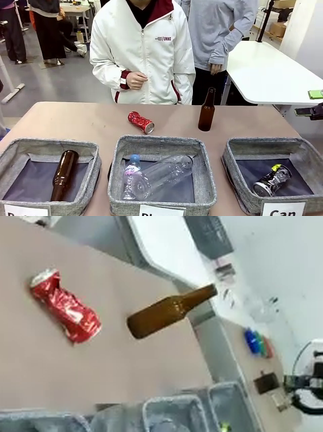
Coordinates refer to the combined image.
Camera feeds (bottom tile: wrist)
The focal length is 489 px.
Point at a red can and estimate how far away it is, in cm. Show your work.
Pixel: (66, 307)
Edge pixels: (39, 274), (91, 337)
Apparent span = √((91 − 39)² + (337 − 274)²) = 82 px
Real span ≈ 12.6 cm
Depth = focal length × real span ÷ apparent span = 489 × 12.6 ÷ 82 = 75.1 cm
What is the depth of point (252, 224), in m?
3.60
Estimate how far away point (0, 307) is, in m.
0.65
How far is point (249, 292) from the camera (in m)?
3.29
